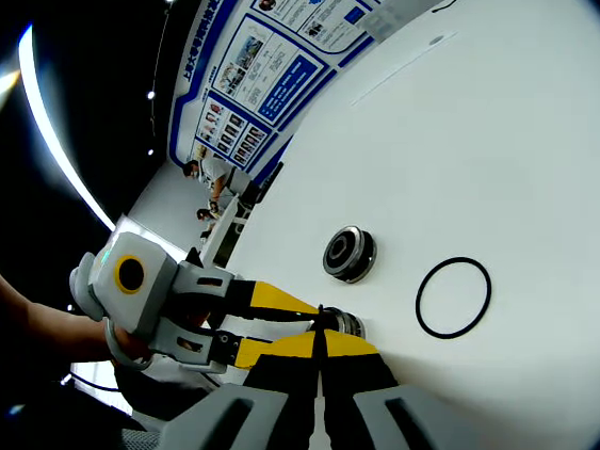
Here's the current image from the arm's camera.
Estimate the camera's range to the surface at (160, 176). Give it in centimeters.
419.2

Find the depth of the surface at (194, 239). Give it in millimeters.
4282

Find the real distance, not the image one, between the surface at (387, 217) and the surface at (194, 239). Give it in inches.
184.6

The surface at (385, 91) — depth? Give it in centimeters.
33.3

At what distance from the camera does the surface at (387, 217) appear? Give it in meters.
0.173

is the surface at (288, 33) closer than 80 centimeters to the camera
no

